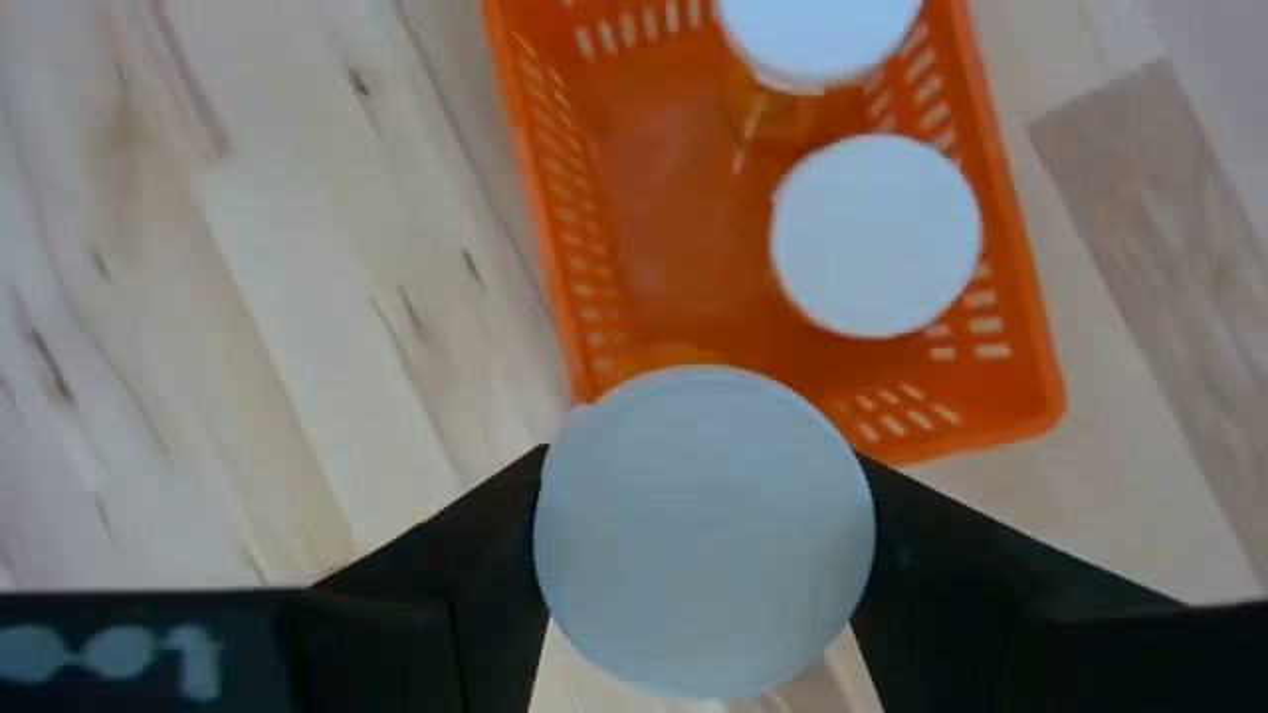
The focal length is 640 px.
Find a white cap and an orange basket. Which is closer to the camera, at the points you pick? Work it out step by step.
White cap: at (706, 525), depth ≈ 8.3 cm
Orange basket: at (648, 181), depth ≈ 21.3 cm
Depths: 8.3 < 21.3
Closer: white cap
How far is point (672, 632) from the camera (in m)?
0.09
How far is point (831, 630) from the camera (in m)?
0.09
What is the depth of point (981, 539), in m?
0.07
